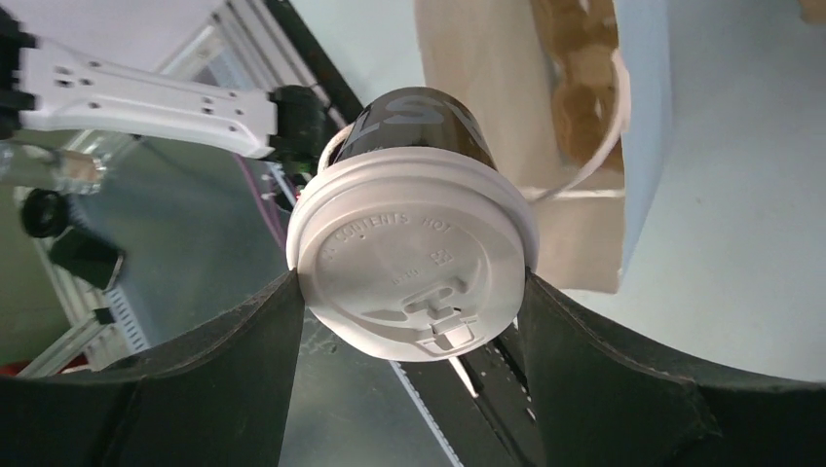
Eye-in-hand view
**Question:** Before the grasp: does the white lid fit within a 60 millimeters grip aperture? Yes or no?
**Answer:** No

**Question:** I want to know how far the white lid is from the camera.
**Answer:** About 129 millimeters

